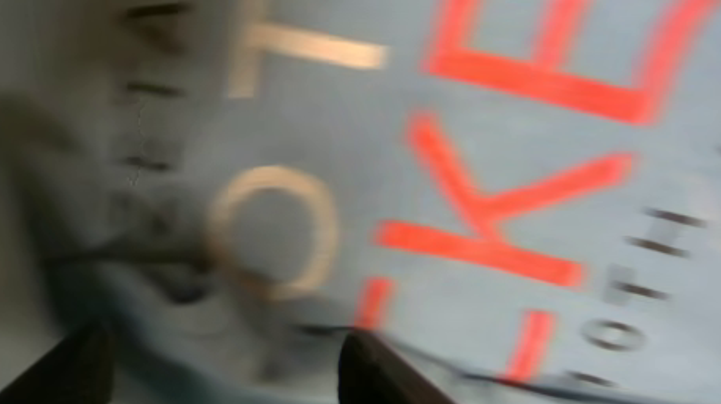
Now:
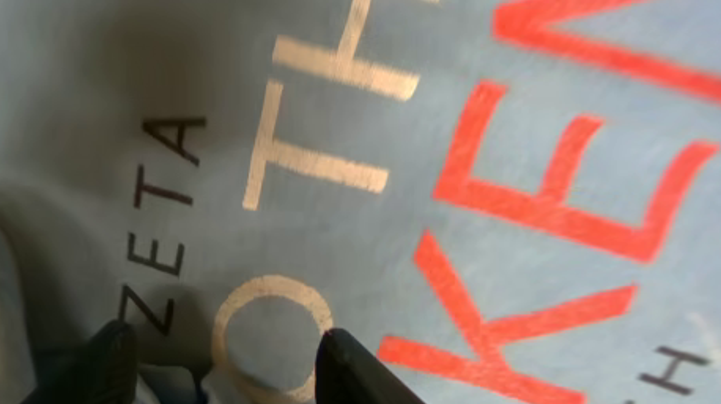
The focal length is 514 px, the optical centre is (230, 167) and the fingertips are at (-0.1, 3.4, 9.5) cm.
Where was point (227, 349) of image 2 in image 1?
[226, 243]
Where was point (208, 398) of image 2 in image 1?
[213, 291]
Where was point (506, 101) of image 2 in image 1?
out of view
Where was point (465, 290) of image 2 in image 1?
[461, 167]
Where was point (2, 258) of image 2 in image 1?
out of view
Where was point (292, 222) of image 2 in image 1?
[285, 109]
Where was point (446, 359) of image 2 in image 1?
[443, 239]
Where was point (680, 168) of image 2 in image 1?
[681, 22]
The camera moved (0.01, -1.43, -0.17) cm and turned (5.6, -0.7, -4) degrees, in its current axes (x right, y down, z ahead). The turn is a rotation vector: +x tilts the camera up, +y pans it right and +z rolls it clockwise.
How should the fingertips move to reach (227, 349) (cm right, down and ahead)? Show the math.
Same point in image 1: (226, 243)
Lens distortion: small
Without the rotation = (226, 243) rotated by (-5.6, 0.7, 4) degrees = (225, 295)
Disparity in y = 295 − 349 = -54 px
Pixels from centre = 295 − 167 = 128 px
Depth = (focal length × move down − pixels from centre × move ahead) ÷ disparity = (514 × (-1.43) − 128 × (-0.17)) ÷ (-54) = (-735.02 − (-21.76)) ÷ (-54) = -713.26 ÷ (-54) = 13.2 cm
Right of the camera = (x − centre x) × depth ÷ focal length = (227 − 230) × 13.2 ÷ 514 = -0.1 cm
Down from the camera = (y − centre y) × depth ÷ focal length = (349 − 167) × 13.2 ÷ 514 = 4.7 cm
From the fingertips = (right, down, depth) − fingertips = (-0.1, 4.7, 13.2) − (-0.1, 3.4, 9.5) = (0.0, 1.3, 3.7) cm
Between the fingers? no
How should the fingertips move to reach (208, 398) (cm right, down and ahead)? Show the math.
Same point in image 1: (213, 291)
Lens distortion: small
Without the rotation = (213, 291) rotated by (-5.6, 0.7, 4) degrees = (208, 344)
Disparity in y = 344 − 398 = -54 px
Pixels from centre = 344 − 167 = 177 px
Depth = (focal length × move down − pixels from centre × move ahead) ÷ disparity = (514 × (-1.43) − 177 × (-0.17)) ÷ (-54) = (-735.02 − (-30.09)) ÷ (-54) = -704.93 ÷ (-54) = 13.1 cm
Right of the camera = (x − centre x) × depth ÷ focal length = (208 − 230) × 13.1 ÷ 514 = -0.6 cm
Down from the camera = (y − centre y) × depth ÷ focal length = (398 − 167) × 13.1 ÷ 514 = 5.9 cm
From the fingertips = (right, down, depth) − fingertips = (-0.6, 5.9, 13.1) − (-0.1, 3.4, 9.5) = (-0.5, 2.5, 3.6) cm
Between the fingers? no
